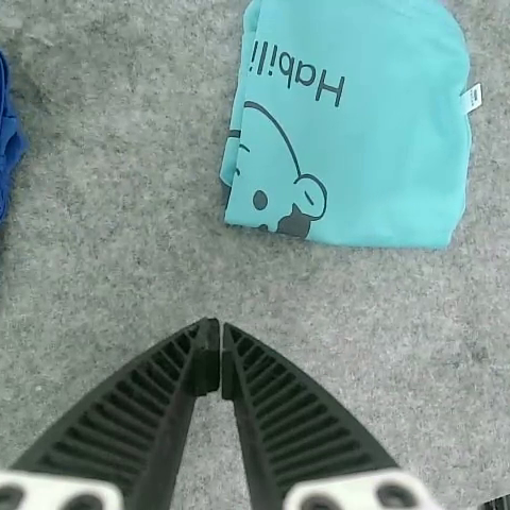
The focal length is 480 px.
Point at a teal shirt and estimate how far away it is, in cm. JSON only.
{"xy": [350, 138], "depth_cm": 28.5}
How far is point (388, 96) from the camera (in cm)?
29.1
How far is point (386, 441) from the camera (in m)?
0.317
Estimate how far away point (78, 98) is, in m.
0.272
